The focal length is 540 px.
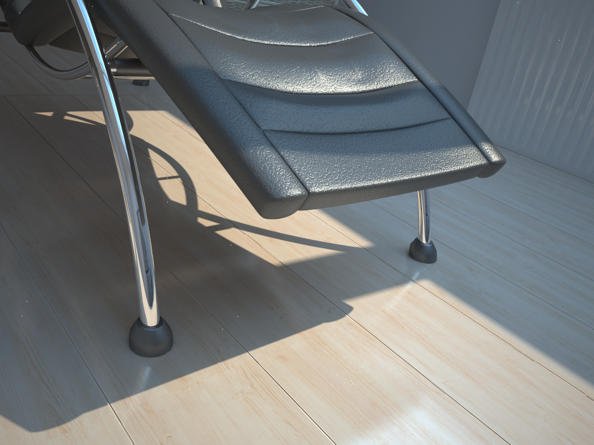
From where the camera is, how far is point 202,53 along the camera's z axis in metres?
0.90

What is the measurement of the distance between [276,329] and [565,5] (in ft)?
6.75

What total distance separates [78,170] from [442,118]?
1.02 metres

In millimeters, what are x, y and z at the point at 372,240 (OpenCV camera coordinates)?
(203, 48, 1448)

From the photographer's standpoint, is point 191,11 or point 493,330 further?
point 493,330

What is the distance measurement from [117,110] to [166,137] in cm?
105

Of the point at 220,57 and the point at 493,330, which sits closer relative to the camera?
the point at 220,57

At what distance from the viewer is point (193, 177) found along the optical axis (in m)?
1.63

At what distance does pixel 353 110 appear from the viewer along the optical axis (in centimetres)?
100

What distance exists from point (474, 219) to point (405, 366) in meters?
0.85

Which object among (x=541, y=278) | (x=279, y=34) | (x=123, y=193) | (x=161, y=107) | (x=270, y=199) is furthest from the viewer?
(x=161, y=107)

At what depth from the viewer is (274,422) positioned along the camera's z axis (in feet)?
2.70

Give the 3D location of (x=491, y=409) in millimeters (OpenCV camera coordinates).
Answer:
(338, 325, 928)

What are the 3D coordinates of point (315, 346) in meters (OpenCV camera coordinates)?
(0.03, 0.23, 1.01)

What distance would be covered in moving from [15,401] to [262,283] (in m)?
0.53

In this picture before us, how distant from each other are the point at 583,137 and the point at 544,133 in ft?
0.57

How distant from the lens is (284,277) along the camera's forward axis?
3.96 feet

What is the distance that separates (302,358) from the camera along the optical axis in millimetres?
969

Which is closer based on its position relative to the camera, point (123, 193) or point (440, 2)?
point (123, 193)

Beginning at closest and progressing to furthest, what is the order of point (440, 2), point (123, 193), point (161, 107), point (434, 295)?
point (123, 193) < point (434, 295) < point (161, 107) < point (440, 2)

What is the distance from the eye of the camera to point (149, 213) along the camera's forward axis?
54.1 inches

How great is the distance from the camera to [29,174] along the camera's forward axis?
1.47 metres

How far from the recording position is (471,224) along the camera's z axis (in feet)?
5.45
